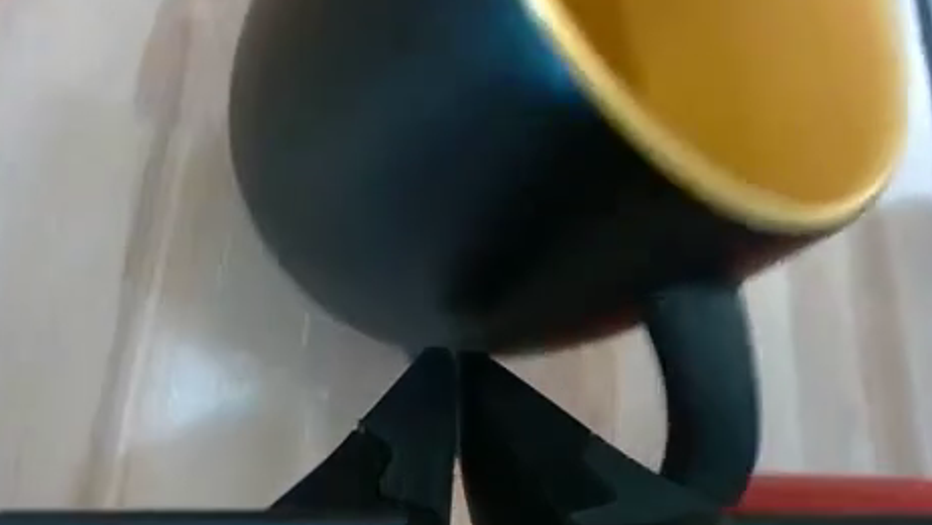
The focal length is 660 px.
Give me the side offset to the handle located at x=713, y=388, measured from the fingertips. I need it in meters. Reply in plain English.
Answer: 0.032 metres to the right to line up with the handle located at x=713, y=388.
